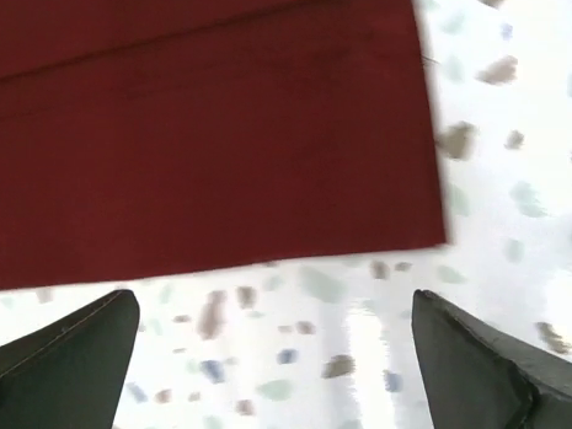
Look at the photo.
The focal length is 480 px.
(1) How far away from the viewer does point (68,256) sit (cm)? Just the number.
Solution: 31.8
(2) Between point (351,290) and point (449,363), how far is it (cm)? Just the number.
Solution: 15.1
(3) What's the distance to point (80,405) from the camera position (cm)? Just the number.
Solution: 10.7
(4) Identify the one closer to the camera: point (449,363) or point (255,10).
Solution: point (449,363)
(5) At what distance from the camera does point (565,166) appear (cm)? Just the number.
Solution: 22.7
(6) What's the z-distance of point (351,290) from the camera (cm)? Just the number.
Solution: 26.1
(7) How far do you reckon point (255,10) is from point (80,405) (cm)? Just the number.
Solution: 23.2
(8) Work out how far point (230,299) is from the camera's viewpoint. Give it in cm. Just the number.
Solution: 28.4
